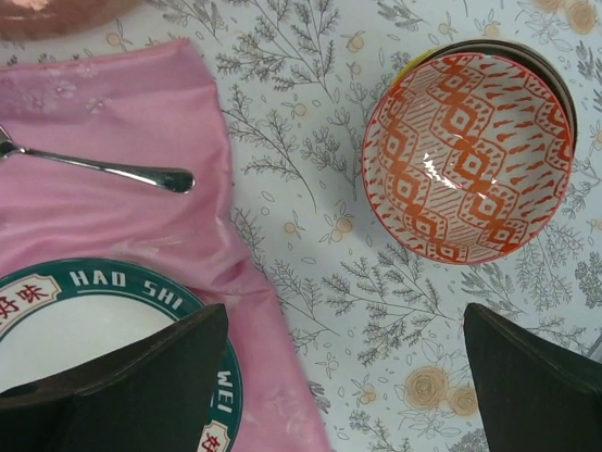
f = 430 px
Quick one: lateral offset from the jaws to the red-patterned bowl seen at (467, 149)?
a) left: 8.0 cm b) right: 8.0 cm
-> b)
Need the left-right offset of the spoon seen at (175, 179) wrt the fingertips.
a) left: 12.3 cm b) right: 12.3 cm
-> a)
Is the lettered plate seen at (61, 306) located at the right of the gripper, in this picture?
a) No b) Yes
-> a)
